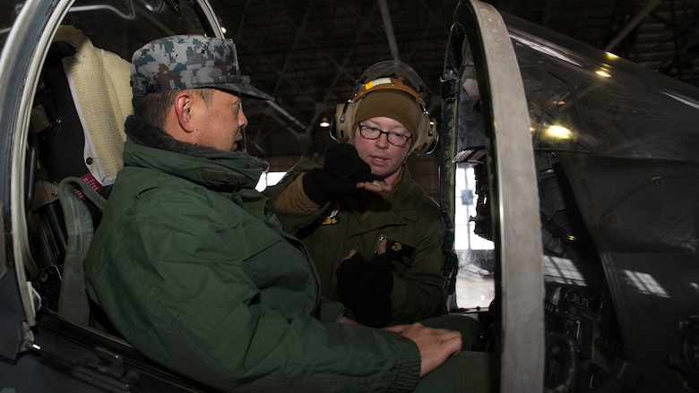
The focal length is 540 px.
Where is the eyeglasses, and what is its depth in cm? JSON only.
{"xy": [378, 132], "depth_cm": 143.3}
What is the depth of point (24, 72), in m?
0.83
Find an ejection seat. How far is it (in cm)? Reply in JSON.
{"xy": [73, 163], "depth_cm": 109.7}
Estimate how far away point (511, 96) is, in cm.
74.8
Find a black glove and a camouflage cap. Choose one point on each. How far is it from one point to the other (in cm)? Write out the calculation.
Black glove: at (337, 175), depth ≈ 117.2 cm
Camouflage cap: at (190, 67), depth ≈ 101.8 cm
Gap across the image ≈ 33.4 cm
Depth gap = 117.2 − 101.8 = 15.4 cm
Straight-line distance = √(gap across the image² + depth gap²) = √(33.4² + 15.4²) = 36.8 cm
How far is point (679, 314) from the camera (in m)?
0.79
